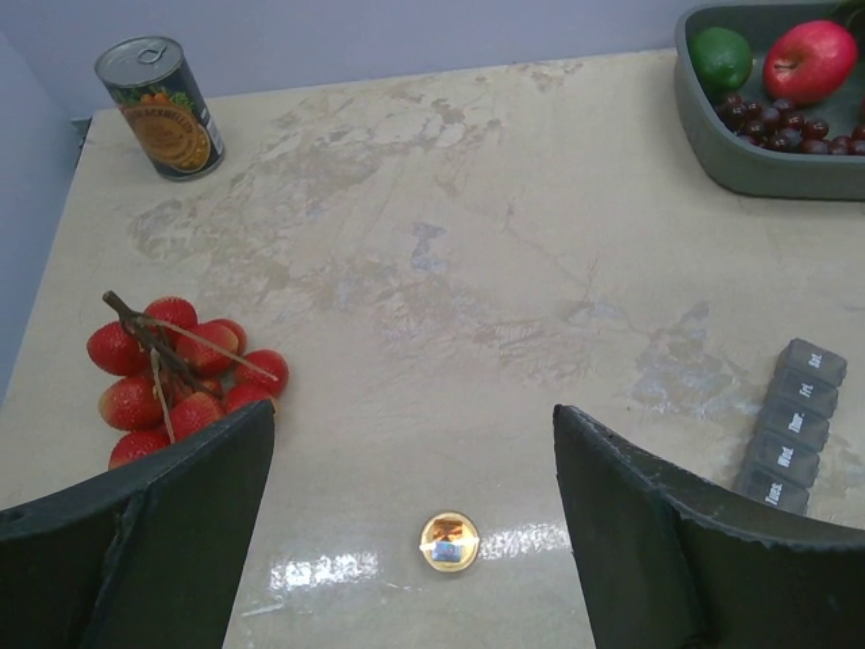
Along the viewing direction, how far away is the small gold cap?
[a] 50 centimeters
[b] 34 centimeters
b
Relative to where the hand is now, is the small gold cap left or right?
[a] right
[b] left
a
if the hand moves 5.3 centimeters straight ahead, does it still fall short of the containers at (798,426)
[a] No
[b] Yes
b
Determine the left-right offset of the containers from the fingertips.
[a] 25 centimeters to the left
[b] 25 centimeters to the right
b
